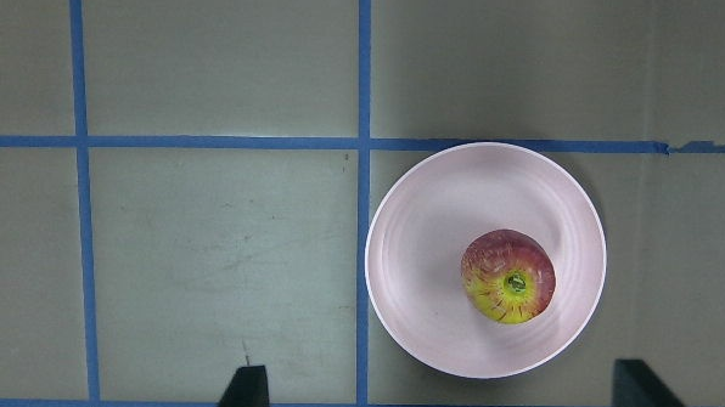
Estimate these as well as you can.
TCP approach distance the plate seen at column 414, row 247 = 32.2 centimetres
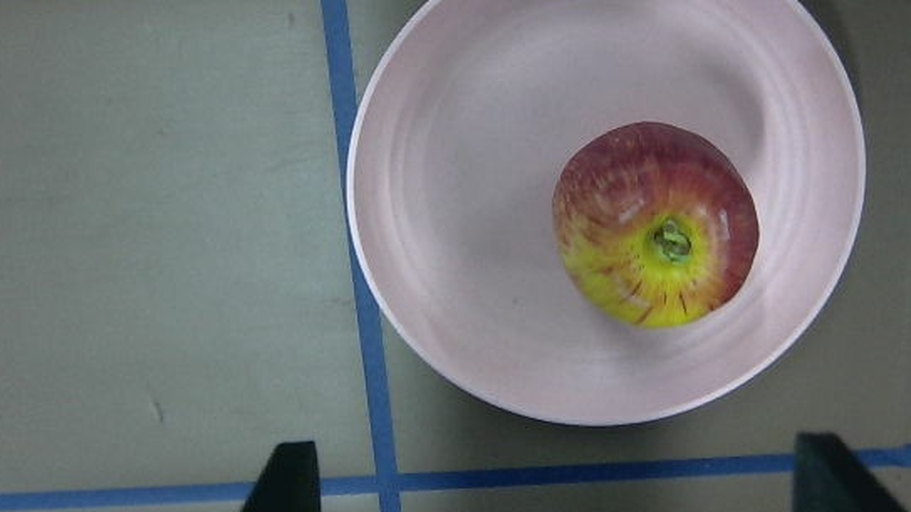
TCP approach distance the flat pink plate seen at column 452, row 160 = 16.2 centimetres
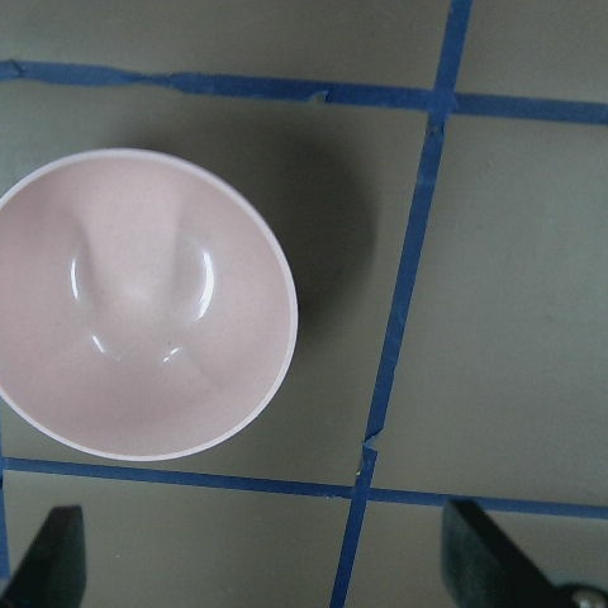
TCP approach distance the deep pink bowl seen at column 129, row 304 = 17.8 centimetres
